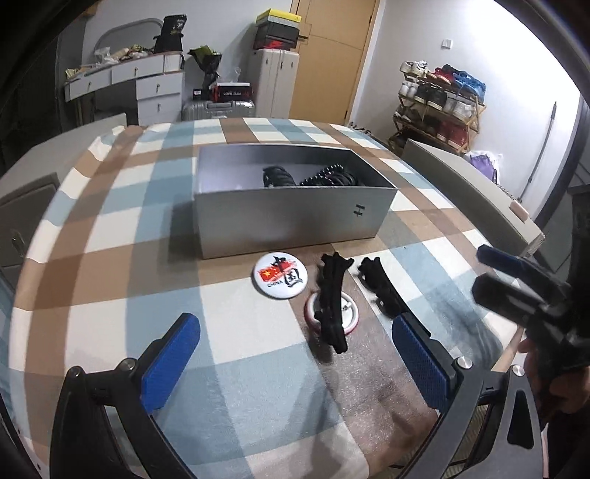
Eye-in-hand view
Operator: The round badge located at [279, 275] is how far from the camera?
[1] 177 millimetres
[2] 83 millimetres
[3] 18 millimetres
[4] 38 millimetres
Robot: 1
Operator: Would a ruler show the round badge located at [279, 275] as wider than 20 millimetres?
[1] No
[2] Yes
Robot: 2
Operator: Seen from the camera, which is farther off, the shoe rack located at [472, 127] or the grey box located at [240, 217]?
[1] the shoe rack
[2] the grey box
Robot: 1
